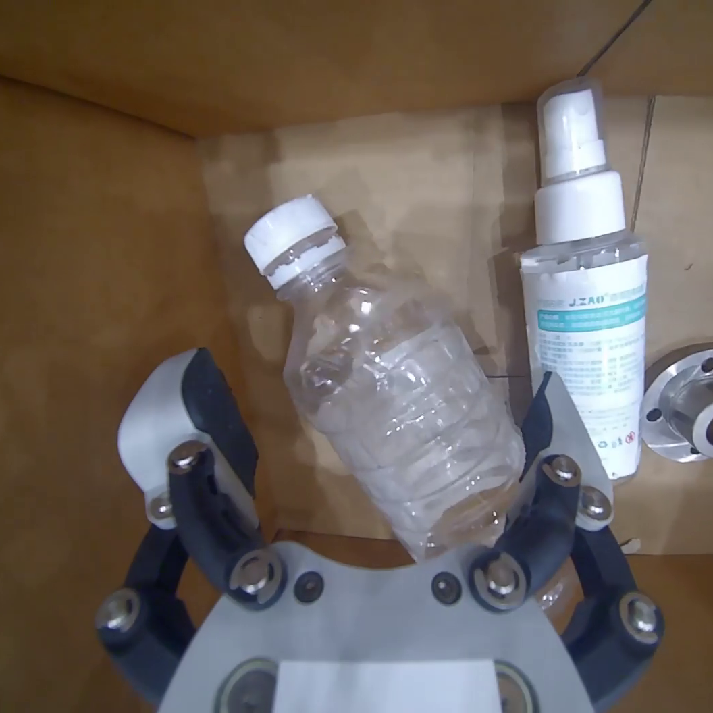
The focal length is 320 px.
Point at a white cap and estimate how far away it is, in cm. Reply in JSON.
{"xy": [570, 127], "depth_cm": 11.0}
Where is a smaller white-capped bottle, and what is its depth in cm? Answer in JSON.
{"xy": [573, 204], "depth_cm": 11.4}
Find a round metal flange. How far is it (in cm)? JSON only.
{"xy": [705, 394], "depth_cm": 14.2}
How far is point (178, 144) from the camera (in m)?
0.143
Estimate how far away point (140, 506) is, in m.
0.127
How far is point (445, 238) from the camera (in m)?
0.149
